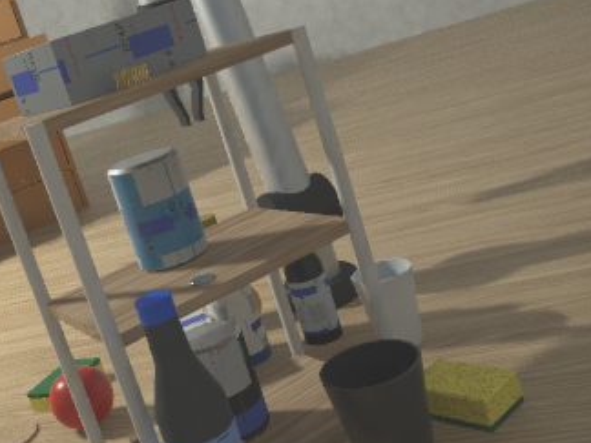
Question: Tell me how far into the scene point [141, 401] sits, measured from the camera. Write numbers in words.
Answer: Seventy centimetres.

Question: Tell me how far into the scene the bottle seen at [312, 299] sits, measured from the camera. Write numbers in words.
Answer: One hundred four centimetres.

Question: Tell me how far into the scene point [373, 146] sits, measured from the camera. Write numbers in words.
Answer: Two hundred four centimetres.

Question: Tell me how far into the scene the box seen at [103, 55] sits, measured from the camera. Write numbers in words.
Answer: Seventy-two centimetres.

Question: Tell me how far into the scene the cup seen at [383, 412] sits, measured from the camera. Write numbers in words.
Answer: Seventy centimetres.

